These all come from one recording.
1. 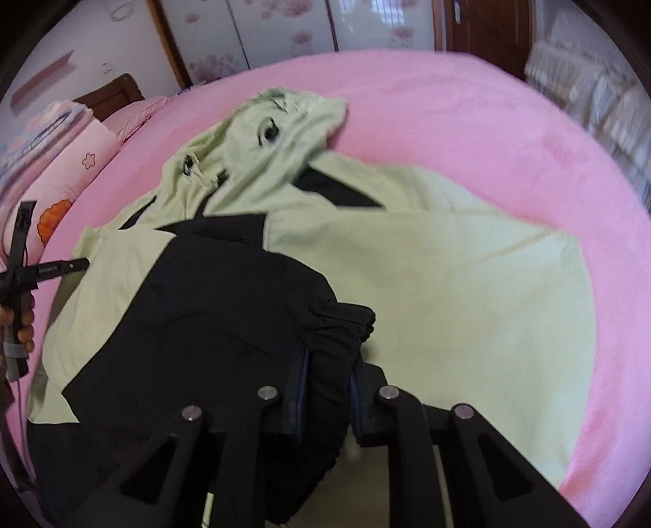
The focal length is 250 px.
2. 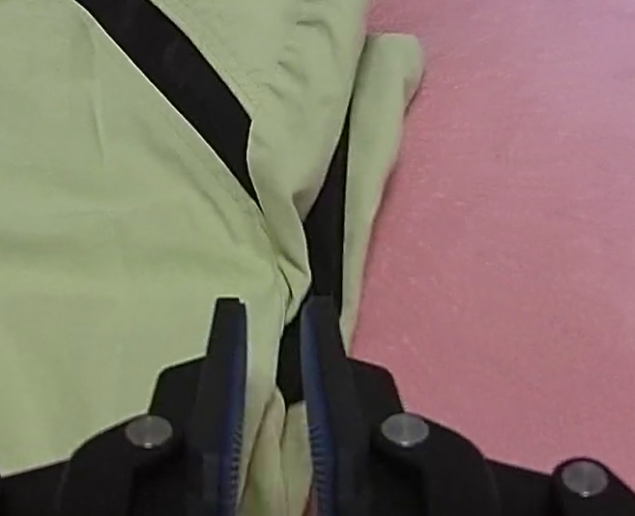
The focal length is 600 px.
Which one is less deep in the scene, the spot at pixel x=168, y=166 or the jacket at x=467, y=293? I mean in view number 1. The jacket at x=467, y=293
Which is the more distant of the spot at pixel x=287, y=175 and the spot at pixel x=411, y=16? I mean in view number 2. The spot at pixel x=411, y=16
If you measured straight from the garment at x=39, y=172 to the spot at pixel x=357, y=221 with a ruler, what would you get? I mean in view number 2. 127 mm
